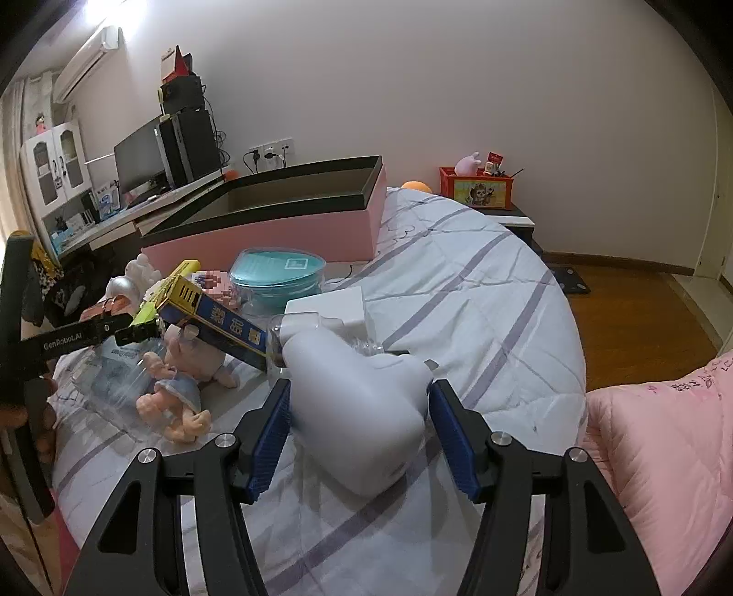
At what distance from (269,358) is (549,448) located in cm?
14.2

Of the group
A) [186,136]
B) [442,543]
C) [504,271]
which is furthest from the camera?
[186,136]

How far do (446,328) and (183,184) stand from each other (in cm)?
140.4

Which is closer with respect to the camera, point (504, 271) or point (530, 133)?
point (504, 271)

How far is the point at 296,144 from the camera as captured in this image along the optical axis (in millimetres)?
1220

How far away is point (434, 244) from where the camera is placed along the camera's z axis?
24.5 cm

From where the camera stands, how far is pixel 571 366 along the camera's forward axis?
126 mm

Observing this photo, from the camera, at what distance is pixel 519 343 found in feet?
0.466

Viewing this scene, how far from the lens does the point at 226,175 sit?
1.225 m

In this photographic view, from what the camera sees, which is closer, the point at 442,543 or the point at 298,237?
the point at 442,543

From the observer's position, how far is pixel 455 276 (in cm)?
20.1

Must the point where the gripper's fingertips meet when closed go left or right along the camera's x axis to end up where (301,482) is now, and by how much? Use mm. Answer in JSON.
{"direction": "left", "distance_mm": 26}

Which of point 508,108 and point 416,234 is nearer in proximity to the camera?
point 416,234

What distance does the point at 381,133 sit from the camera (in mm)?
1160

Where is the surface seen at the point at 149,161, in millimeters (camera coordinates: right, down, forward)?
(-1209, -875, 1105)

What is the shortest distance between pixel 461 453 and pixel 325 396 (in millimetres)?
49

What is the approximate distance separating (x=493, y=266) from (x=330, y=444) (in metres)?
0.184

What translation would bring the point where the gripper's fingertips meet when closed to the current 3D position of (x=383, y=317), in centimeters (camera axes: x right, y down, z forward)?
(1.3, -3.4, 4.7)

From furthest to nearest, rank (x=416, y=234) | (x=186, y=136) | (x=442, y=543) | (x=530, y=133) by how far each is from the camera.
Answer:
(x=530, y=133), (x=186, y=136), (x=416, y=234), (x=442, y=543)

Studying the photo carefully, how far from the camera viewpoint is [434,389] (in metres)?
0.103

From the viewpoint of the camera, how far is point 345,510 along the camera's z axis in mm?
90

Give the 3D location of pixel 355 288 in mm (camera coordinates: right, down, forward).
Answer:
(-3, -16, 172)

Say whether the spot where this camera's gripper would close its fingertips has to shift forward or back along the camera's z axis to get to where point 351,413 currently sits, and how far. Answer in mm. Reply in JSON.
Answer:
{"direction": "back", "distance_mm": 40}

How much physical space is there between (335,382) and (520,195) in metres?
1.602

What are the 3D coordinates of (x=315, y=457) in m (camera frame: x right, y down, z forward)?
(-0.017, 0.056, 0.100)

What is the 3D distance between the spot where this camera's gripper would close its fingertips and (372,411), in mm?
41

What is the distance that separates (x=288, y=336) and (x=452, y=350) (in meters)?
0.086
